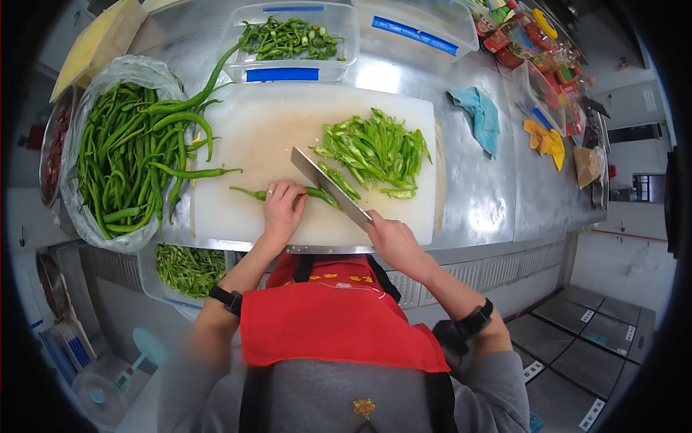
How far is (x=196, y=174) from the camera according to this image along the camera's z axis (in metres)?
0.382

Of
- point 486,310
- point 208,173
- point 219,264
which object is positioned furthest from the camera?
point 219,264

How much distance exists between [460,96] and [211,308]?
72.2cm

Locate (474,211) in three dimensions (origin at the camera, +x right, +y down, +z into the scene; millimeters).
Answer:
(360, 22, 540)

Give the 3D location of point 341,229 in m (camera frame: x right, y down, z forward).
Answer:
(-0.007, 0.052, 0.452)

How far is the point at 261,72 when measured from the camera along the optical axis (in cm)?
37.3

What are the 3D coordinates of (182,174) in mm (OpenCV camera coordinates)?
(-348, -64, 378)

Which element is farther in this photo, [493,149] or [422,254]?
[493,149]

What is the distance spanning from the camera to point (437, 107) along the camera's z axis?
510 mm

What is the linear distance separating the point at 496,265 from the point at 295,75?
2024mm

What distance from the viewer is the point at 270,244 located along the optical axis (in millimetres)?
367

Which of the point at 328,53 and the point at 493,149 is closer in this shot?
the point at 328,53

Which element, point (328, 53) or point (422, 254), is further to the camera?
point (328, 53)

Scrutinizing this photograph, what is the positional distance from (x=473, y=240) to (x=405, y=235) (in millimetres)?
341

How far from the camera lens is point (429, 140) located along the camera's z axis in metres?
0.485

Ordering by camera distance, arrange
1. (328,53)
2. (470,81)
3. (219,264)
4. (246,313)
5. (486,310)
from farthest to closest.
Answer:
(219,264) > (470,81) > (328,53) > (486,310) > (246,313)

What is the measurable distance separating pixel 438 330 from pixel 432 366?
5.51 inches

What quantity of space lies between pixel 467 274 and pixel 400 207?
146.0 cm

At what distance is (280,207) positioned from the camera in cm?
36.2

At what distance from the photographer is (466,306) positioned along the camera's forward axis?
0.911ft

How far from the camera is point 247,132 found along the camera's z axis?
16.47 inches

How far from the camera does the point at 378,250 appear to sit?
34.9 cm

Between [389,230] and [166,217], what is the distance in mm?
507
